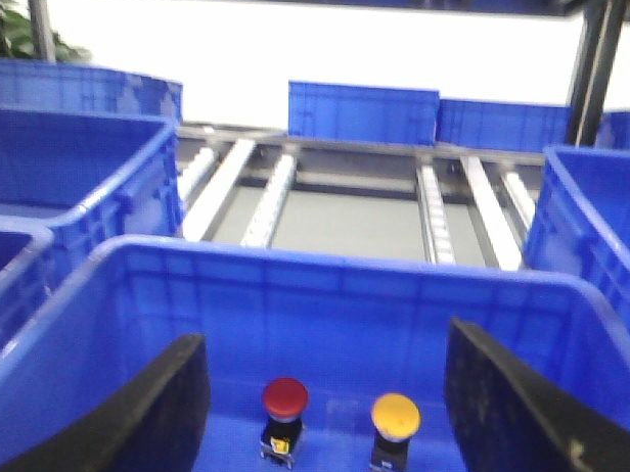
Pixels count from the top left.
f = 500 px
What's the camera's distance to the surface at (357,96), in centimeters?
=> 143.9 cm
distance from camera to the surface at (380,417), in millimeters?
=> 412 mm
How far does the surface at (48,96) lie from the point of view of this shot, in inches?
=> 58.7 in
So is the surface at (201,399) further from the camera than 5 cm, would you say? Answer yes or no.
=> Yes
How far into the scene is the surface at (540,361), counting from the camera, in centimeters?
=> 47.3 cm
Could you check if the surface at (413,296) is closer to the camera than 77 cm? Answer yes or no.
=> Yes
